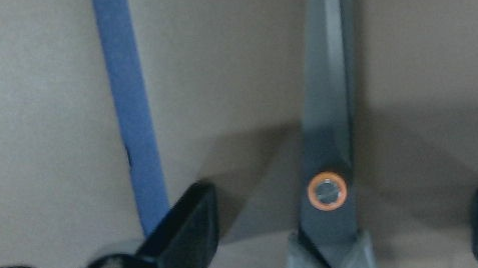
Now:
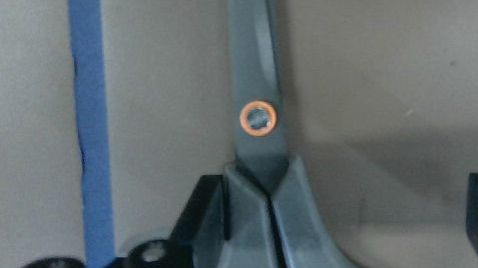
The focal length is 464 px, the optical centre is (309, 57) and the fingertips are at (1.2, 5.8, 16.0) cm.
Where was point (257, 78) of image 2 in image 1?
[328, 147]
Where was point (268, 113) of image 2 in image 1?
[338, 187]
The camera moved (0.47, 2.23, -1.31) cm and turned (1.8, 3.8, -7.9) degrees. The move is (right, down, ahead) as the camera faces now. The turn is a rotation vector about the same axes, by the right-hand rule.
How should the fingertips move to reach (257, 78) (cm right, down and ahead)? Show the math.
In image 1: (328, 147)
Lens distortion: small
Corrected for the turn = (328, 147) rotated by (-1.8, -3.8, 7.9) degrees = (284, 162)
Disparity in y = 162 − 78 = 84 px
Pixels from centre = 162 − 57 = 105 px
Depth = (focal length × move down − pixels from centre × move ahead) ÷ disparity = (464 × 2.23 − 105 × (-1.31)) ÷ 84 = (1034.72 − (-137.55)) ÷ 84 = 1172.27 ÷ 84 = 14.0 cm
Right of the camera = (x − centre x) × depth ÷ focal length = (257 − 309) × 14.0 ÷ 464 = -1.6 cm
Down from the camera = (y − centre y) × depth ÷ focal length = (78 − 57) × 14.0 ÷ 464 = 0.6 cm
Offset = (right, down, depth) − fingertips = (-1.6, 0.6, 14.0) − (1.2, 5.8, 16.0) = (-2.8, -5.2, -2.0) cm
Between the fingers? no
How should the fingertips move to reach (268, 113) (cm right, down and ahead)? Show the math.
In image 1: (338, 187)
Lens distortion: small
Corrected for the turn = (338, 187) rotated by (-1.8, -3.8, 7.9) degrees = (288, 203)
Disparity in y = 203 − 113 = 90 px
Pixels from centre = 203 − 57 = 146 px
Depth = (focal length × move down − pixels from centre × move ahead) ÷ disparity = (464 × 2.23 − 146 × (-1.31)) ÷ 90 = (1034.72 − (-191.26)) ÷ 90 = 1225.98 ÷ 90 = 13.6 cm
Right of the camera = (x − centre x) × depth ÷ focal length = (268 − 309) × 13.6 ÷ 464 = -1.2 cm
Down from the camera = (y − centre y) × depth ÷ focal length = (113 − 57) × 13.6 ÷ 464 = 1.6 cm
Offset = (right, down, depth) − fingertips = (-1.2, 1.6, 13.6) − (1.2, 5.8, 16.0) = (-2.4, -4.2, -2.4) cm
Between the fingers? no
